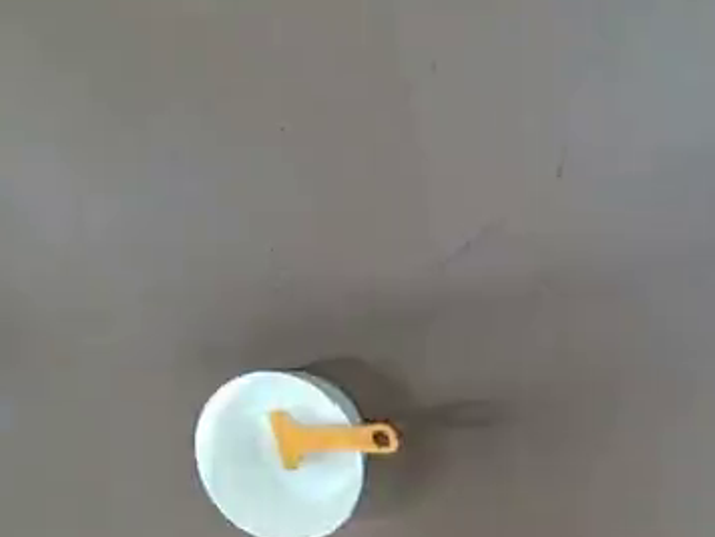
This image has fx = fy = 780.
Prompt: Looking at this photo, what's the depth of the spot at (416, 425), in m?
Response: 0.518 meters

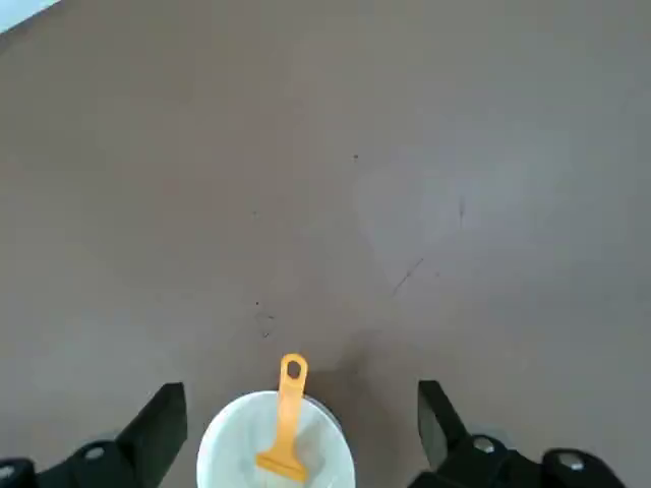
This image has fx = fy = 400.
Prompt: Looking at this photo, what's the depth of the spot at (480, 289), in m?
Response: 0.317 meters

